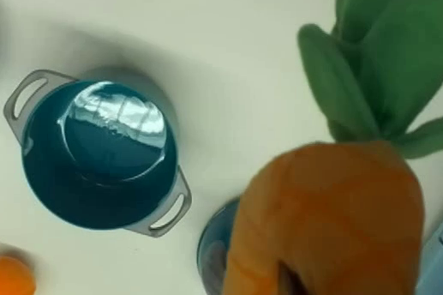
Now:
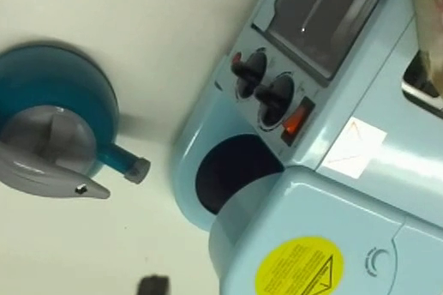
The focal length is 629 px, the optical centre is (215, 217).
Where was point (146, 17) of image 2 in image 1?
hidden
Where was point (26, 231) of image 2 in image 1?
out of view
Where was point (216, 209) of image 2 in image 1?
out of view
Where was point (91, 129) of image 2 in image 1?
hidden
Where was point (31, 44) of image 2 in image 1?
hidden
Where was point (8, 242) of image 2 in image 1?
out of view
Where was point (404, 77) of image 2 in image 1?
out of view
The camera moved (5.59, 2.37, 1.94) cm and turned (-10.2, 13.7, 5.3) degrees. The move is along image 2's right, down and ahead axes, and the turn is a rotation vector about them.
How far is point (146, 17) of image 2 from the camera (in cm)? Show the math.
Same point in image 1: hidden, so can't triangulate
Estimated depth ≈ 52.1 cm
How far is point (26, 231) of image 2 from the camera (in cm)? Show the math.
Same point in image 1: out of view, so can't triangulate
Estimated depth ≈ 59.2 cm
